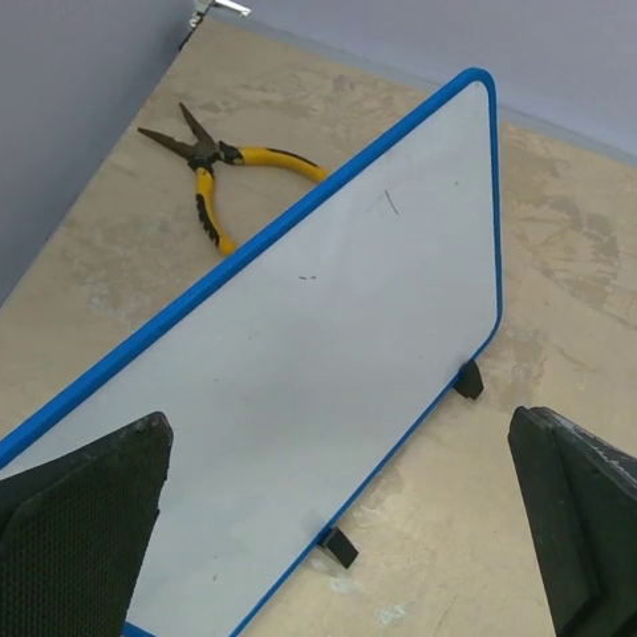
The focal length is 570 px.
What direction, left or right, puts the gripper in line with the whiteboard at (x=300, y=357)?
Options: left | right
left
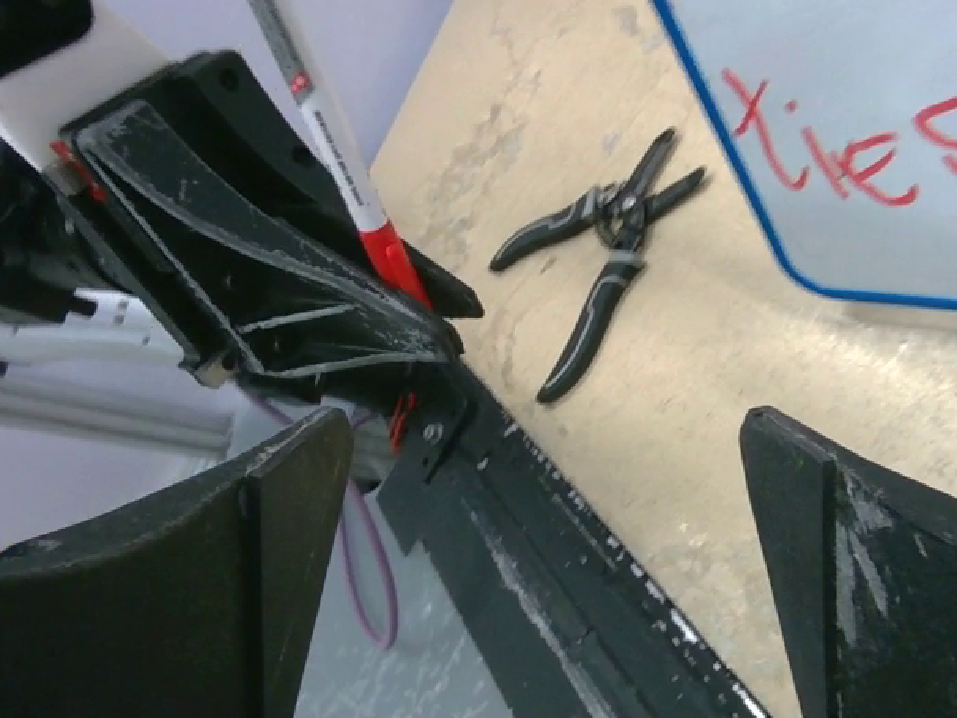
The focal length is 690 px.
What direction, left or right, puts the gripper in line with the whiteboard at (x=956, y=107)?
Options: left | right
right
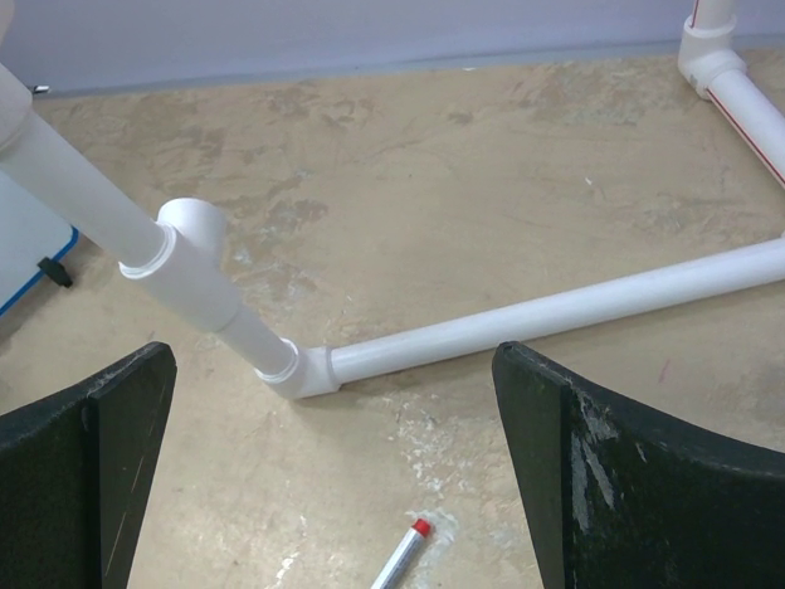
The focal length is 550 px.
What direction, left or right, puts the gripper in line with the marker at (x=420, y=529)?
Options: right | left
right
